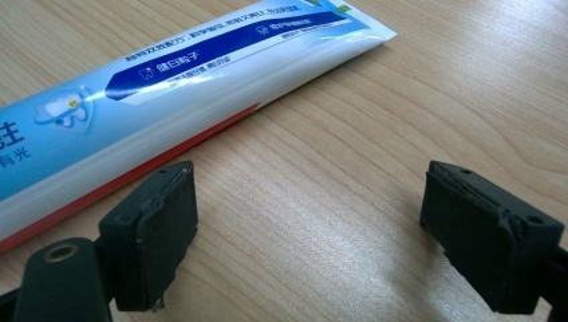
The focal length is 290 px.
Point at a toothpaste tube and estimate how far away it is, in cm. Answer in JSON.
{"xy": [89, 133], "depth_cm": 8.8}
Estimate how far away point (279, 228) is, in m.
0.103
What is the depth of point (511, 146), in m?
0.117
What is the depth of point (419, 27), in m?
0.152
